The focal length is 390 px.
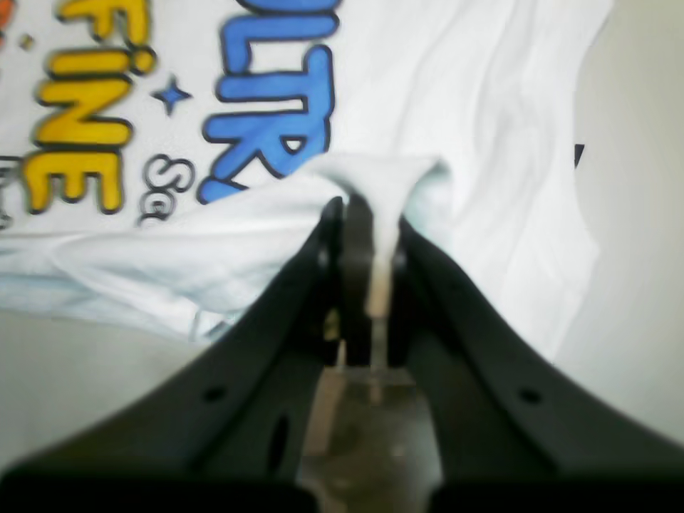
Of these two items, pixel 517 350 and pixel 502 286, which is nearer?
pixel 517 350

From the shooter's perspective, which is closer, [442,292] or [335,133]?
[442,292]

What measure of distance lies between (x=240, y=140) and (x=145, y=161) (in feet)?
0.199

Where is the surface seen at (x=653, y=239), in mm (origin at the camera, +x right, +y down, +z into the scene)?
(156, -9, 183)

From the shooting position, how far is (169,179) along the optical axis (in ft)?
0.783

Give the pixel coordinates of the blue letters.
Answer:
(261, 88)

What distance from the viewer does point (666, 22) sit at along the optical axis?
0.621ft

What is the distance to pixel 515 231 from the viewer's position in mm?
194

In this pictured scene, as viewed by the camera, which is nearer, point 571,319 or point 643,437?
point 643,437

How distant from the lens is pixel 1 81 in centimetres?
27.1

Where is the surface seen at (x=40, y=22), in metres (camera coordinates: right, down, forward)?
(-0.197, -0.154, 0.269)

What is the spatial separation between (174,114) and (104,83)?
5.4 centimetres

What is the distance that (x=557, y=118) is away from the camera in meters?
0.197

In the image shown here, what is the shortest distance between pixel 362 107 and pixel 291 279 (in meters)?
0.159

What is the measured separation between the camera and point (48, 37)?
0.266 meters

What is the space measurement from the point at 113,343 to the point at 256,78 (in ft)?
0.572

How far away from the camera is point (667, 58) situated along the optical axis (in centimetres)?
18.8

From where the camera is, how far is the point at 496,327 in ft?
0.229
